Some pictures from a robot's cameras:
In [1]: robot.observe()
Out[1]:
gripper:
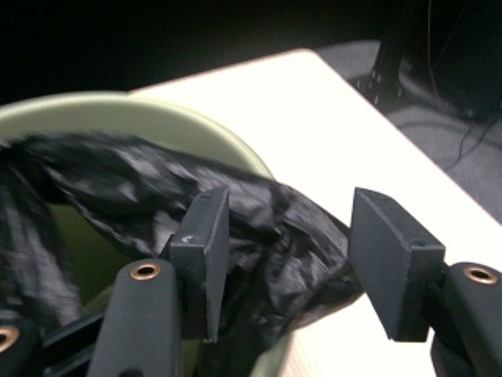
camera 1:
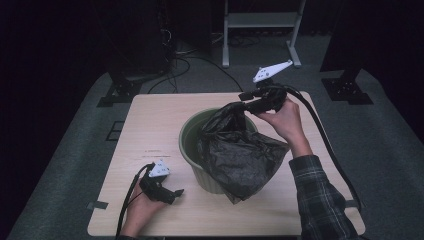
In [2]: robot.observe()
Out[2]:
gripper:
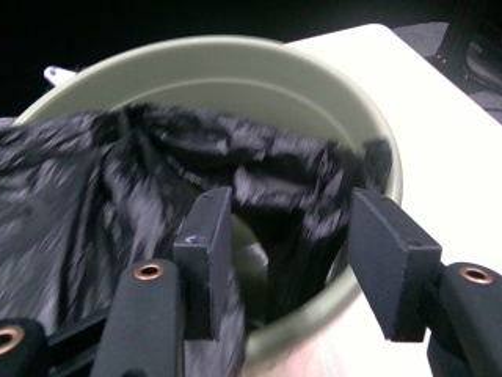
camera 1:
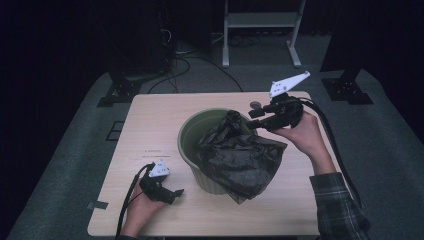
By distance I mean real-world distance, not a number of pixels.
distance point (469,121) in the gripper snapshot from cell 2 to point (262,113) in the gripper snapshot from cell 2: 13.3 inches
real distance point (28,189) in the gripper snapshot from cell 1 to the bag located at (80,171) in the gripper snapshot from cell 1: 1.1 inches
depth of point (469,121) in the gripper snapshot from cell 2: 17.5 inches
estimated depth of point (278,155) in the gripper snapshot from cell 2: 7.4 inches
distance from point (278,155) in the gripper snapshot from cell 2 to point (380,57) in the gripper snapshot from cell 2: 17.8 inches
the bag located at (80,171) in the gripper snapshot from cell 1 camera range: 6.1 inches
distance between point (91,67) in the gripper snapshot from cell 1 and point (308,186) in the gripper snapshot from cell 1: 38.9 inches
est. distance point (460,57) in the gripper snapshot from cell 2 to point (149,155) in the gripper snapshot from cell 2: 65.5 inches
